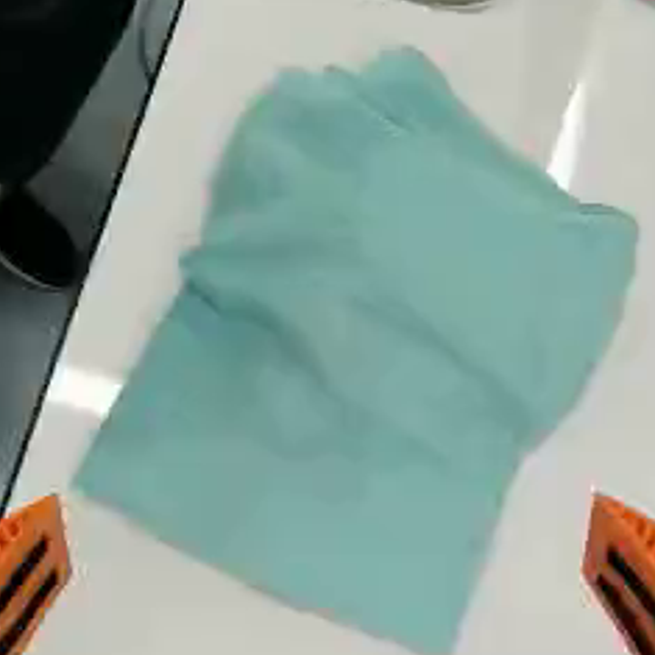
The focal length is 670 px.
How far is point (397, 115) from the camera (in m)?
0.32
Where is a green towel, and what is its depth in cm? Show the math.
Location: (360, 344)
Edge pixels: (194, 249), (550, 428)
Size in the image = √((550 - 194)² + (428 - 249)²) = 398 px
Real size ≈ 16.9 cm
Depth = focal length × real size / size in the image = 670 × 16.9 / 398 = 28.4 cm
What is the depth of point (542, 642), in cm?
27.4
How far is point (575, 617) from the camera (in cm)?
28.1
